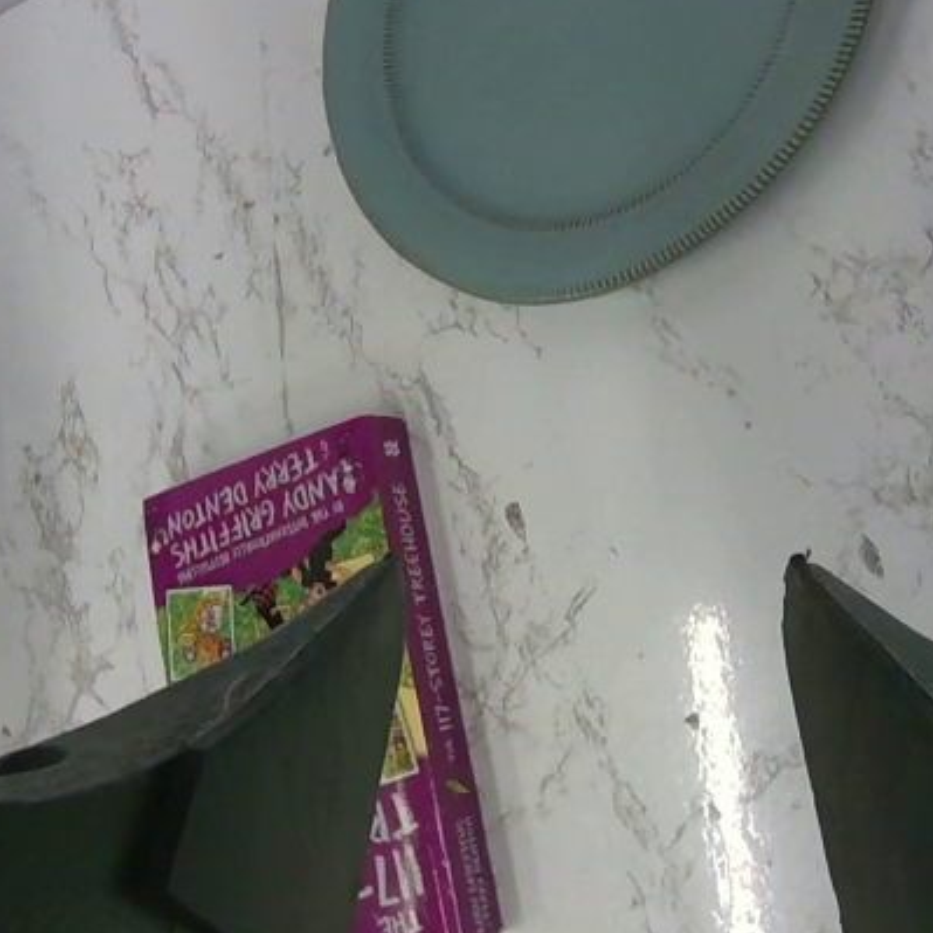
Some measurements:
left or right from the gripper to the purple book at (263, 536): Left.
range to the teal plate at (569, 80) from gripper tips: 9 inches.
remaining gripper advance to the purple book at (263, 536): 5 inches.
